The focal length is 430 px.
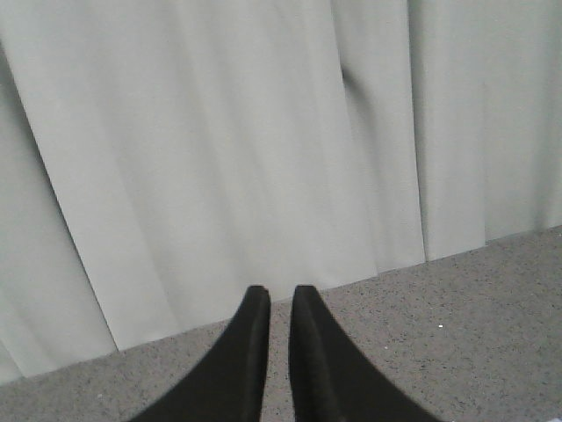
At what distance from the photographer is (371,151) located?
20.77 inches

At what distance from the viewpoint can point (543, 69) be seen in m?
0.546

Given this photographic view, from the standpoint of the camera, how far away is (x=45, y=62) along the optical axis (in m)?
0.406

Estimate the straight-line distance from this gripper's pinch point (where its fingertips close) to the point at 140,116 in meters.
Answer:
0.380

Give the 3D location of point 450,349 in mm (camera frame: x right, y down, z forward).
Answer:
(187, 173, 486)

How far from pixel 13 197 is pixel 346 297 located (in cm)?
41.1

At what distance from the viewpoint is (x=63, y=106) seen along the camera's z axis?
42.4 cm

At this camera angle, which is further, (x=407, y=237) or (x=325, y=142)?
(x=407, y=237)

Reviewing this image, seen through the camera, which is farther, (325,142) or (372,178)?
(372,178)

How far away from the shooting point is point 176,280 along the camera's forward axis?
0.538 metres

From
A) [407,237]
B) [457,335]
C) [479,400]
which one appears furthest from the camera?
[407,237]

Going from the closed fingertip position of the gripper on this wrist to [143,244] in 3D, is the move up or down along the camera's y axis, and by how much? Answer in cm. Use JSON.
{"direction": "down", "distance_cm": 2.7}

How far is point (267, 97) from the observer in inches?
18.61

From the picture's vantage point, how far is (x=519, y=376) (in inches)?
17.44

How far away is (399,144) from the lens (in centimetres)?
52.8

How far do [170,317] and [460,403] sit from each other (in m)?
0.347

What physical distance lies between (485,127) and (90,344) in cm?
57.2

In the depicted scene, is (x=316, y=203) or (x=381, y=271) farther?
(x=381, y=271)

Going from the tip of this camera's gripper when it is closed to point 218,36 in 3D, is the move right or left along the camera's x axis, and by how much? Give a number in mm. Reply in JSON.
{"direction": "left", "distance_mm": 64}

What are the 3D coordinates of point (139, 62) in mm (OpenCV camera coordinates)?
(-141, -129, 430)

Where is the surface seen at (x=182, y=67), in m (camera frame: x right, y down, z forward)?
(-0.101, -0.129, 0.443)

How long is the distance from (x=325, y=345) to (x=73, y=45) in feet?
1.368

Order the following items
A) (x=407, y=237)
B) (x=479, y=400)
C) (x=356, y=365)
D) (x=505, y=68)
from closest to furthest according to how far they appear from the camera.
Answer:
(x=356, y=365), (x=479, y=400), (x=505, y=68), (x=407, y=237)

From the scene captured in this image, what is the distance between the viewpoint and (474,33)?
0.495m

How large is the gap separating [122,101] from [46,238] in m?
0.178

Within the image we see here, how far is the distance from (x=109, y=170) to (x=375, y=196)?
1.047 ft

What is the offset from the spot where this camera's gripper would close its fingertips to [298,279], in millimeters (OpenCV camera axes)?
(23, 83, 470)
